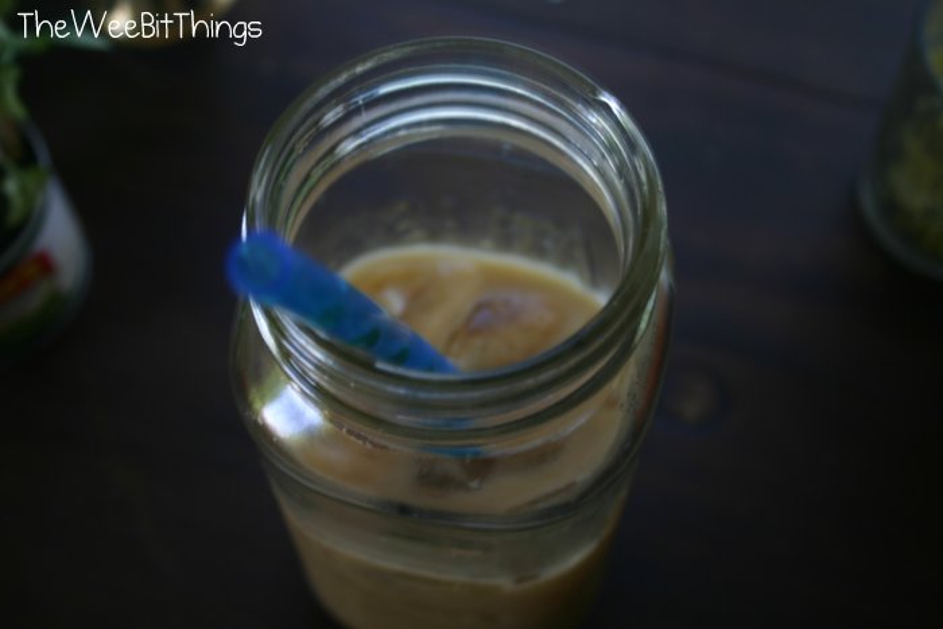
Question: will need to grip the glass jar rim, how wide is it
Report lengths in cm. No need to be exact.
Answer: Around 7 centimeters.

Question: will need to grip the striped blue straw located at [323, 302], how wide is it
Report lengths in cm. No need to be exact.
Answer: Around 1 centimeter.

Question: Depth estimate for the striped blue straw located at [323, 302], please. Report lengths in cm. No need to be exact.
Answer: Around 30 centimeters.

